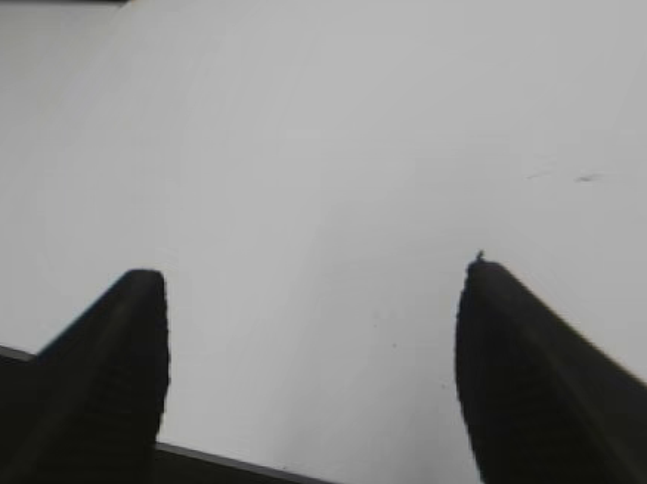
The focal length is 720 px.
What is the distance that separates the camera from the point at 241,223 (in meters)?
0.280

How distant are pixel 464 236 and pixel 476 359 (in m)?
0.168

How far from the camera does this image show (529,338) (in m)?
0.095

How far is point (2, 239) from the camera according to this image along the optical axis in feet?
0.977

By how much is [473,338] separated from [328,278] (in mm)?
159

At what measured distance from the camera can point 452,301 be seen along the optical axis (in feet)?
0.871

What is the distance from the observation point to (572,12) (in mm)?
325

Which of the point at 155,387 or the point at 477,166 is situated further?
the point at 477,166

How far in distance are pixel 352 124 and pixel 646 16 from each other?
0.148 m

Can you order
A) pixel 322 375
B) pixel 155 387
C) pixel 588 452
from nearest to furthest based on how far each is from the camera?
pixel 588 452, pixel 155 387, pixel 322 375

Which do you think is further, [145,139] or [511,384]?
[145,139]

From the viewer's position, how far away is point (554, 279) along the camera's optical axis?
0.884ft

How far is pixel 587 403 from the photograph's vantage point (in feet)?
0.266

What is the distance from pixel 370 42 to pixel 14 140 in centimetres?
16.2

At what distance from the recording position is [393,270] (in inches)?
10.67

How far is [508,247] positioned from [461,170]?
37 millimetres

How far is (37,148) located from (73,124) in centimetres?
1.8

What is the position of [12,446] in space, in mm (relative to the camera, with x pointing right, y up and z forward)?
(-30, -20, 73)

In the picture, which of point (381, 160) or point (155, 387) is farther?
point (381, 160)

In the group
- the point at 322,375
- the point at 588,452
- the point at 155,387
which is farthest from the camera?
the point at 322,375

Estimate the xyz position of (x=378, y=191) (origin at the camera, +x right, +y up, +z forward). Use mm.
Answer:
(22, 20, 285)

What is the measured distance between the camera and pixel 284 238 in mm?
277

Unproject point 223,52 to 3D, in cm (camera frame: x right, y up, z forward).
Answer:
(-4.4, 8.4, 31.5)
